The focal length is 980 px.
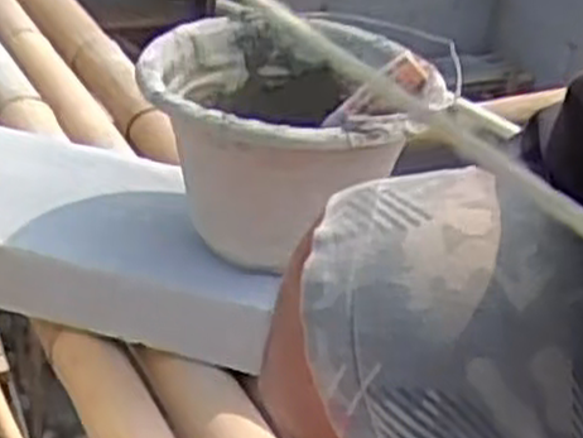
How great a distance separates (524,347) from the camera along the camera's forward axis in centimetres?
25.4

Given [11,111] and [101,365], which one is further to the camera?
[11,111]

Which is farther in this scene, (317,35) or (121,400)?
(317,35)

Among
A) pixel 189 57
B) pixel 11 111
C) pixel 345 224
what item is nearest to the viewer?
pixel 345 224

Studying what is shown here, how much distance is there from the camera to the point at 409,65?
0.815 m

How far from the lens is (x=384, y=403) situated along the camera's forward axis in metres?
0.259

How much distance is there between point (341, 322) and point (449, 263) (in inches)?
1.32

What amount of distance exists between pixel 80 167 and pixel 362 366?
742 millimetres

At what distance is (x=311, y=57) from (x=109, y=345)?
1.066 feet

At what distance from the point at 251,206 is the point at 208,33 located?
0.188 metres

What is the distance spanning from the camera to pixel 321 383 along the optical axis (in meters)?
0.273

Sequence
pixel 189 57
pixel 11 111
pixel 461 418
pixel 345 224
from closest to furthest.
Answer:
1. pixel 461 418
2. pixel 345 224
3. pixel 189 57
4. pixel 11 111

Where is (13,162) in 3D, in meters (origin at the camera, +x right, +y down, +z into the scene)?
(-0.276, -0.056, 0.978)

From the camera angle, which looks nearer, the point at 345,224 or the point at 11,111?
the point at 345,224

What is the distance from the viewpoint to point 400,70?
81.7cm

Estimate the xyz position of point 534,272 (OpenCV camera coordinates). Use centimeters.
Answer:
(6.5, 1.4, 26.1)

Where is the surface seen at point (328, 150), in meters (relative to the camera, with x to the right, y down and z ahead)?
(0.028, -0.051, 0.737)

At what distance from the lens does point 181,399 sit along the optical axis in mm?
833

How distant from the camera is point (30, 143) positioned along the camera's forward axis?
39.62 inches

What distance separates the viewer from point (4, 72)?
1.352 metres

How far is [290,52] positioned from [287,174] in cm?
19.5

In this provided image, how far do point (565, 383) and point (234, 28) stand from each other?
684 mm

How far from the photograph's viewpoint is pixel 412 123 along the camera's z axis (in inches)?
29.84
